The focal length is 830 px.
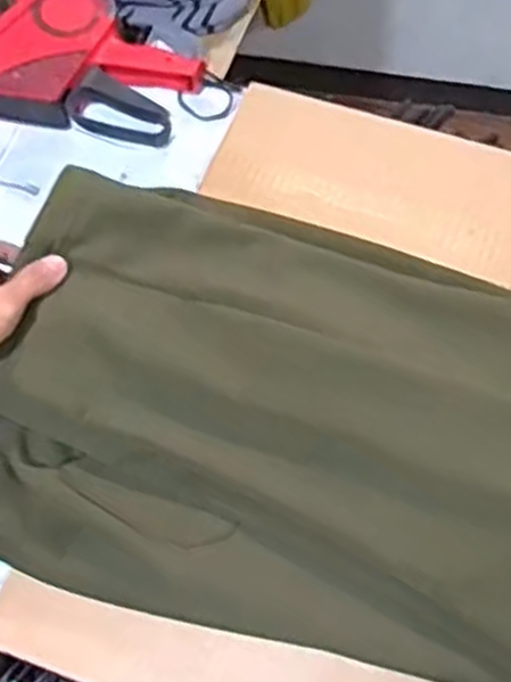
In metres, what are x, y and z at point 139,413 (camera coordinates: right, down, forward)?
(-0.081, 0.053, 0.609)

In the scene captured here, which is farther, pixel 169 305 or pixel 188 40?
pixel 188 40

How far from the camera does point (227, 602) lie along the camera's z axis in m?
0.570

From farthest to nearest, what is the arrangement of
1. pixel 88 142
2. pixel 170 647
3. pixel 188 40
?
1. pixel 188 40
2. pixel 88 142
3. pixel 170 647

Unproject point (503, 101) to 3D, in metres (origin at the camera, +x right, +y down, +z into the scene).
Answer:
(0.564, -0.540, 1.846)

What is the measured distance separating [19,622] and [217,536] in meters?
0.156

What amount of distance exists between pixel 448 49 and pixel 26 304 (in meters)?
1.481

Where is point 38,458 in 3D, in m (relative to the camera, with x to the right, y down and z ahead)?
(-0.153, 0.085, 0.616)

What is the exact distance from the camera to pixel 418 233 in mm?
680

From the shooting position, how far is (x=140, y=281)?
619 mm

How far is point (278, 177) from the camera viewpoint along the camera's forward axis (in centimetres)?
72.0

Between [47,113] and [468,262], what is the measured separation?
40.5cm

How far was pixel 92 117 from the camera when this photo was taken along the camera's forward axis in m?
0.775

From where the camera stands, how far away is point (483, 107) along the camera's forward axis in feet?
6.136

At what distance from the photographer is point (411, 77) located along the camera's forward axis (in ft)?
6.137

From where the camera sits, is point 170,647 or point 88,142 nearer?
point 170,647

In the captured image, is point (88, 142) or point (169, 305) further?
point (88, 142)

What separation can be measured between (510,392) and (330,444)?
0.136 meters

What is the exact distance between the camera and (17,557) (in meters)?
0.595

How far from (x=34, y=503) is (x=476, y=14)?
154.3 centimetres

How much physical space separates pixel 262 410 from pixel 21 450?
0.566 feet

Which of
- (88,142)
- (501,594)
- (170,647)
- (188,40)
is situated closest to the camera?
(501,594)

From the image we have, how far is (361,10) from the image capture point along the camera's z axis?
179.2 cm
